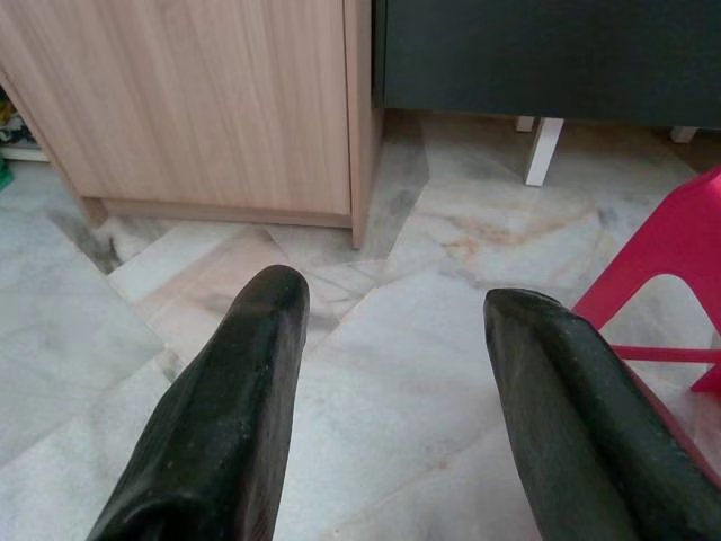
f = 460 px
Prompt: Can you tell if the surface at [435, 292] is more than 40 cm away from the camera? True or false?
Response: True

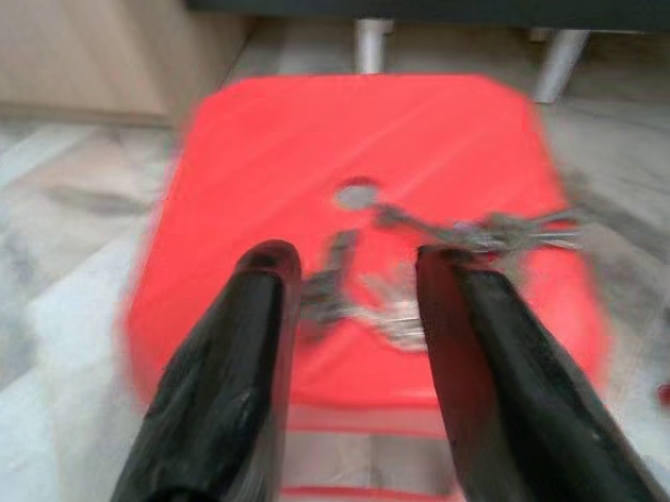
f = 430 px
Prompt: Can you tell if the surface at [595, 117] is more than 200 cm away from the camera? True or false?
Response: False

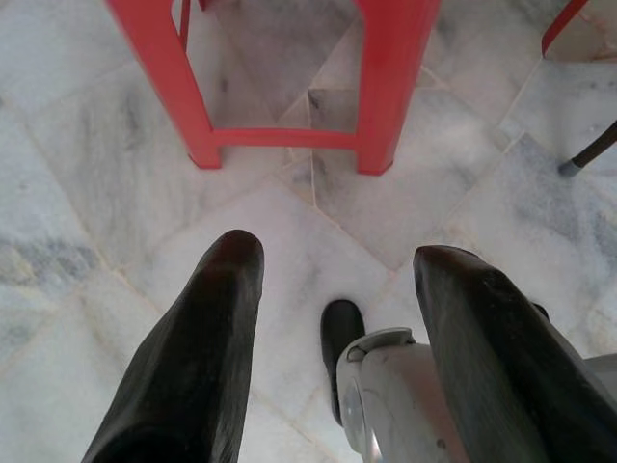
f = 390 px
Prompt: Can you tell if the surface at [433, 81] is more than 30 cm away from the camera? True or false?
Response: True

